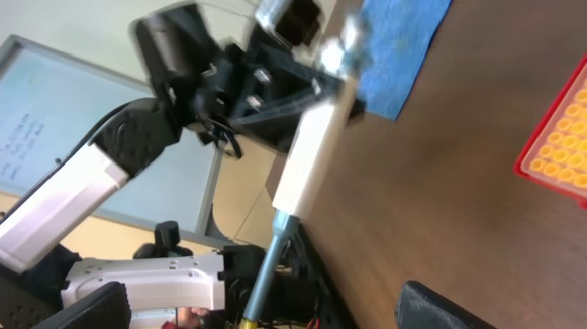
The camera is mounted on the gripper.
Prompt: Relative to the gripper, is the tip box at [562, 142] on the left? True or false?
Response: false

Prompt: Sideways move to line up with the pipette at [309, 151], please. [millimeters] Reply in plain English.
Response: For the fingers to line up with the pipette at [309, 151], the hand should shift 29 mm to the right.

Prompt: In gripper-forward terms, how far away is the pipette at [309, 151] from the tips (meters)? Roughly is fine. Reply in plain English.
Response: The approach depth from the fingertips to the pipette at [309, 151] is about 0.13 m.

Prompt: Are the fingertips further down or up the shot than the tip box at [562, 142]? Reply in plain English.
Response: In the shot, the fingertips appear further down.

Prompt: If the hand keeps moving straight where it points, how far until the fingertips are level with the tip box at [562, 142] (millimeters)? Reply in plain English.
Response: Depth-wise, along the approach, the tip box at [562, 142] lies in front of the fingers by 122 mm.

